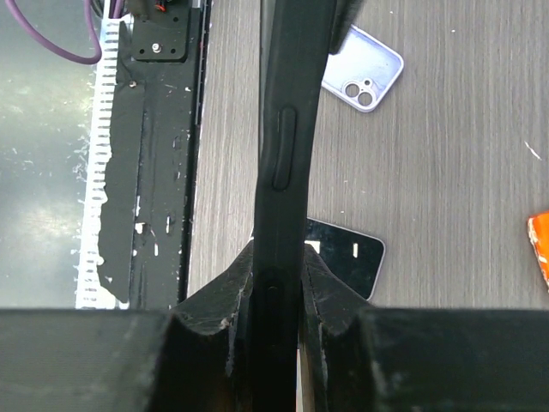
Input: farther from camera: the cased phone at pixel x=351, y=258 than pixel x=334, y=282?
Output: yes
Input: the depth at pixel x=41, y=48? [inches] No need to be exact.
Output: 19 in
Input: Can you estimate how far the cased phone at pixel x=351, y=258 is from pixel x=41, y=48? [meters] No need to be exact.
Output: 0.47 m
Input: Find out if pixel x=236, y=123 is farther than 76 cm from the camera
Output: no
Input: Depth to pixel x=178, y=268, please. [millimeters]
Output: 438 mm
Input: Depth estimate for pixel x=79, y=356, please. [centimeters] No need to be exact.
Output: 3 cm
